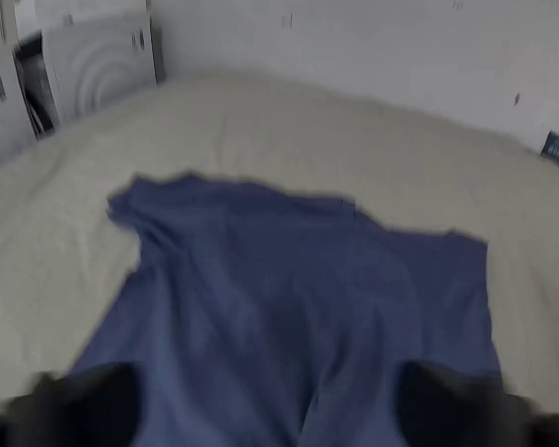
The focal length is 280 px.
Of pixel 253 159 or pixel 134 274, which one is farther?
pixel 253 159

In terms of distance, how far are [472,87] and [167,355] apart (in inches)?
49.00

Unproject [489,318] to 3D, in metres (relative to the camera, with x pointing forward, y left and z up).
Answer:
(0.253, -0.252, -0.109)

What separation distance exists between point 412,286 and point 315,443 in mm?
200

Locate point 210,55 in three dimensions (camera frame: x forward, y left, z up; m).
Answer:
(1.083, 0.306, 0.773)

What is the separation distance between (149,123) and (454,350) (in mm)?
732

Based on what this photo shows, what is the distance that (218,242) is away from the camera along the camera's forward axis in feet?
1.006

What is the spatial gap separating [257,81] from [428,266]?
2.937 feet

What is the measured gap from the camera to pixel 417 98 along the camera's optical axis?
941mm

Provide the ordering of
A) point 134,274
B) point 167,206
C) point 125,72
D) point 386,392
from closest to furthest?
point 386,392 < point 134,274 < point 167,206 < point 125,72

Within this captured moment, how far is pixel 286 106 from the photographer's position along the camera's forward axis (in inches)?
28.20

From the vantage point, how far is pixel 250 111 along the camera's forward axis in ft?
2.191

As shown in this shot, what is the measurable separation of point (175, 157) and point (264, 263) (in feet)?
0.957

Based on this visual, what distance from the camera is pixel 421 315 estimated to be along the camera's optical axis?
260 mm

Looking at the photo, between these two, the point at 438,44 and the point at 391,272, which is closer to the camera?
the point at 391,272

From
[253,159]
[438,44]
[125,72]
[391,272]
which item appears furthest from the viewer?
[125,72]

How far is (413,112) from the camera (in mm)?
827

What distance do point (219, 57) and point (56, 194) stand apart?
3.284ft

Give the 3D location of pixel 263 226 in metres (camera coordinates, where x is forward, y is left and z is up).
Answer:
(0.336, 0.020, -0.003)

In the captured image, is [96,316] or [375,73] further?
[375,73]

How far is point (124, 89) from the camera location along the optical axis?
0.932 m

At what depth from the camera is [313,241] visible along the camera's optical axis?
32.4cm

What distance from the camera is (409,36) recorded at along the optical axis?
808 millimetres
